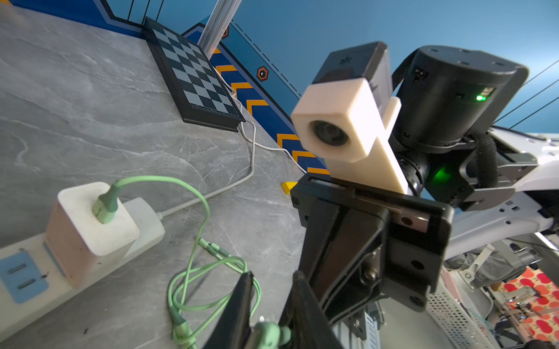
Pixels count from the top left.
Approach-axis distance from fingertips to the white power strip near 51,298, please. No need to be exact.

Looking down the gripper's axis, the fingertips are behind the white power strip near 51,298 by 3 cm.

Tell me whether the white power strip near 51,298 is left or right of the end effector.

Relative to the gripper, the white power strip near 51,298 is on the left.

